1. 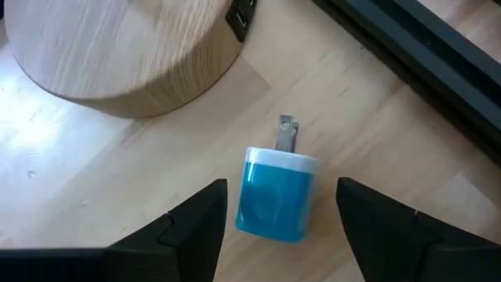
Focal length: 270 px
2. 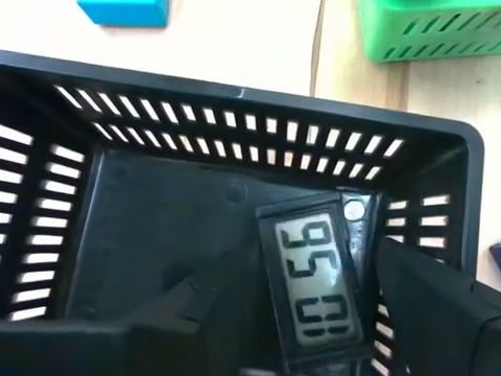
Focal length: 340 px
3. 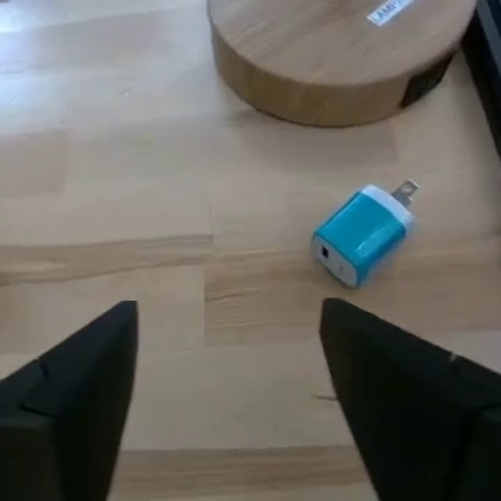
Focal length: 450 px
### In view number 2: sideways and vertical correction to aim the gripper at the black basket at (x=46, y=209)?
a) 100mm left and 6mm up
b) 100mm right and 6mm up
a) 100mm left and 6mm up

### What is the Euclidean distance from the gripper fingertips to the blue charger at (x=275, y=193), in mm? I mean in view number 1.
6mm

